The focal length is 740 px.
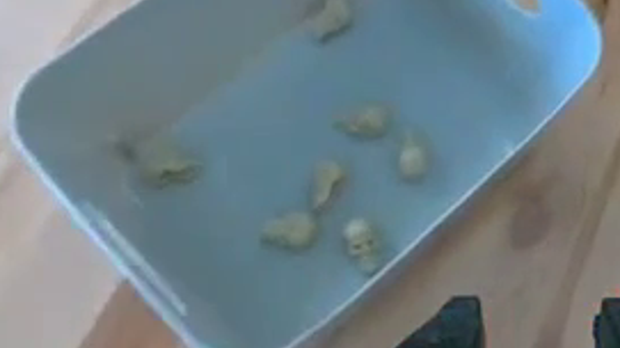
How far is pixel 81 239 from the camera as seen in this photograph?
1.174ft

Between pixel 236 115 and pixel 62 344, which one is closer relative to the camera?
pixel 62 344

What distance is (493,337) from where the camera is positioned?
12.63 inches

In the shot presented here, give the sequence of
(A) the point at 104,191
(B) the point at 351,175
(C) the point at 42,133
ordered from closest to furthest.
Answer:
(C) the point at 42,133 → (A) the point at 104,191 → (B) the point at 351,175

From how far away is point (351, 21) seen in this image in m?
0.381

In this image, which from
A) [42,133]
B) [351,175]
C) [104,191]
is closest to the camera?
[42,133]

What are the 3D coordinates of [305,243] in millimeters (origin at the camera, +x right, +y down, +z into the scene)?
(0, 31, 341)

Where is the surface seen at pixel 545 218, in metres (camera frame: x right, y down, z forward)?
(0.111, 0.021, 0.337)

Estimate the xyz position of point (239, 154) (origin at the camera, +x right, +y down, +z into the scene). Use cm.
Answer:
(-3.0, -0.9, 36.2)

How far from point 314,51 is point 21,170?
0.143 m

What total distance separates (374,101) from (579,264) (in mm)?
126

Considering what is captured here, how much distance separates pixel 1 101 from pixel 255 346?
171mm

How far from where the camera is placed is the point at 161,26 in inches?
12.55

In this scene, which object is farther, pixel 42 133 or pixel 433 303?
pixel 433 303

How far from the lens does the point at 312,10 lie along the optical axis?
1.238 feet

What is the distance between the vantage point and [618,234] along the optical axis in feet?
1.083

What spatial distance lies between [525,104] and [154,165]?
6.89 inches

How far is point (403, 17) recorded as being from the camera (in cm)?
38.0

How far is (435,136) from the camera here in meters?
0.355

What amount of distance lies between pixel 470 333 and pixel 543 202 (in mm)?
269

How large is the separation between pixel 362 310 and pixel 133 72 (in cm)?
13.8

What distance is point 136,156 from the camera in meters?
0.362

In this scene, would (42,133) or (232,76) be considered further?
(232,76)
